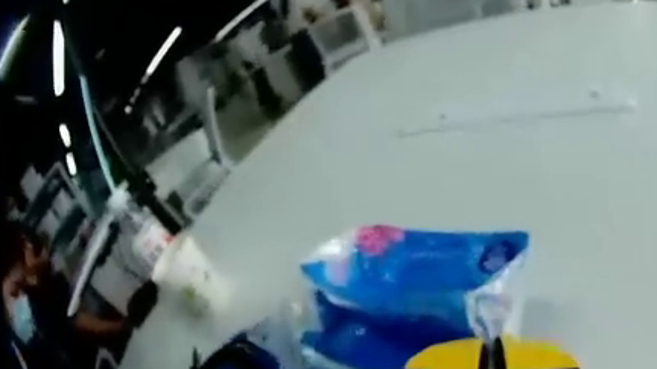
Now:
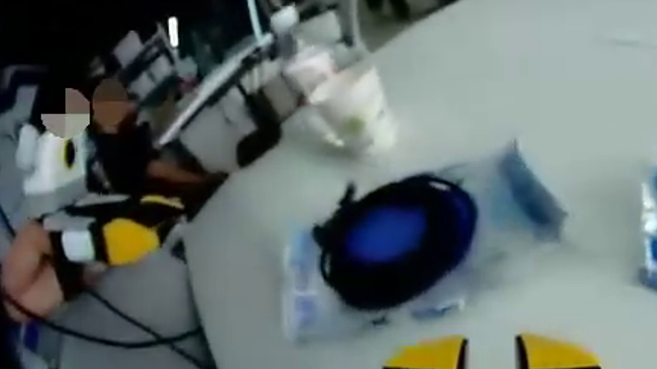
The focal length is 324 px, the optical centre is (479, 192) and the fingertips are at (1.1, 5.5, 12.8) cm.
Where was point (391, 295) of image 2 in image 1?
out of view
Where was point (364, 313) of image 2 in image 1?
out of view
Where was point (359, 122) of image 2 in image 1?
[191, 290]
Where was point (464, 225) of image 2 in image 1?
out of view
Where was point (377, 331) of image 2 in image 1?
out of view
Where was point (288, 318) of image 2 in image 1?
out of view
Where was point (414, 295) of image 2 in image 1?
out of view
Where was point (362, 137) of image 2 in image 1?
[198, 301]
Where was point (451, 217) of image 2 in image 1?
out of view
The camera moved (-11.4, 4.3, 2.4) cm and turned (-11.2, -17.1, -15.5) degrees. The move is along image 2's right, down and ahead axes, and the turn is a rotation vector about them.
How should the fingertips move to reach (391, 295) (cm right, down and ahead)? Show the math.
Same point in image 1: out of view, so can't triangulate
Depth ≈ 18.3 cm
Right of the camera ≈ -5.3 cm
Down from the camera ≈ 6.2 cm
From the fingertips = (right, down, depth) − fingertips = (-5.3, 6.2, 18.3) − (1.1, 5.5, 12.8) = (-6.4, 0.7, 5.5) cm
Between the fingers? no
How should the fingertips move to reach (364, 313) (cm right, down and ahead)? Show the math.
Same point in image 1: out of view, so can't triangulate
Depth ≈ 18.7 cm
Right of the camera ≈ -7.3 cm
Down from the camera ≈ 7.7 cm
From the fingertips = (right, down, depth) − fingertips = (-7.3, 7.7, 18.7) − (1.1, 5.5, 12.8) = (-8.4, 2.2, 5.9) cm
Between the fingers? no
